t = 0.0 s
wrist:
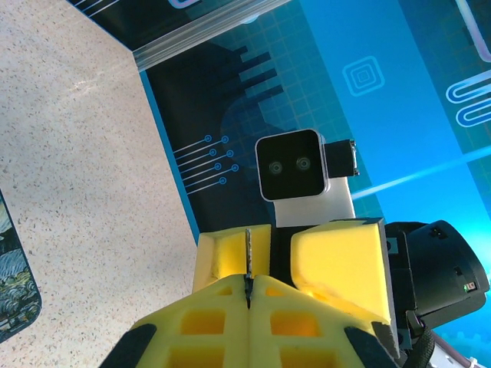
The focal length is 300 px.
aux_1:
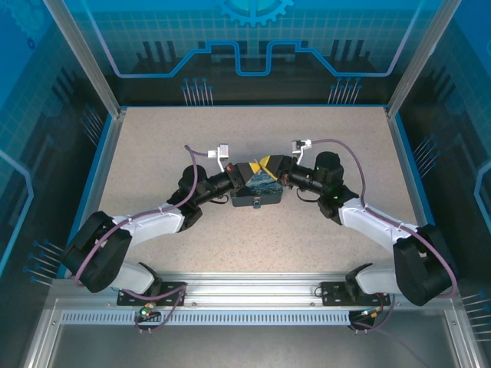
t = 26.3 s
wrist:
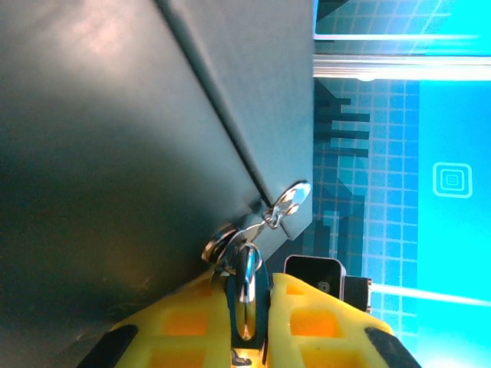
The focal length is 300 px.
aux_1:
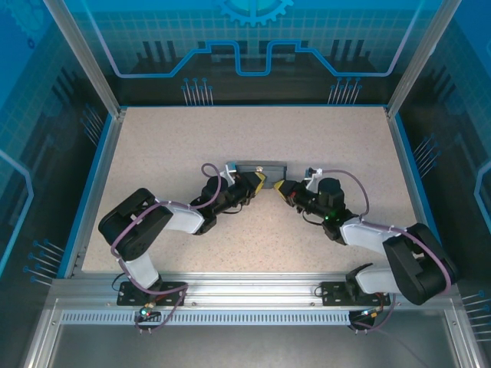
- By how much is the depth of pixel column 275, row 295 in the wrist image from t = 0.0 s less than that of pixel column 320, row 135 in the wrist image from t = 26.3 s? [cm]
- 64.3 centimetres
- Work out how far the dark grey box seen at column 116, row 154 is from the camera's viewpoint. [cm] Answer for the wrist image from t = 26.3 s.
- roughly 4.5 centimetres
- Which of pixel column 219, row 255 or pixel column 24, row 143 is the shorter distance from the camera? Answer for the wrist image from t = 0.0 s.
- pixel column 219, row 255
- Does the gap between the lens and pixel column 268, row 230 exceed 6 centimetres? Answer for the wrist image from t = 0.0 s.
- yes
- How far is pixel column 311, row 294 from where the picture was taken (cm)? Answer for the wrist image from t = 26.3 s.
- roughly 7.7 centimetres
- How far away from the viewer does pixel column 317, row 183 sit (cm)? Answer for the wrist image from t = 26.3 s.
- roughly 69.8 centimetres
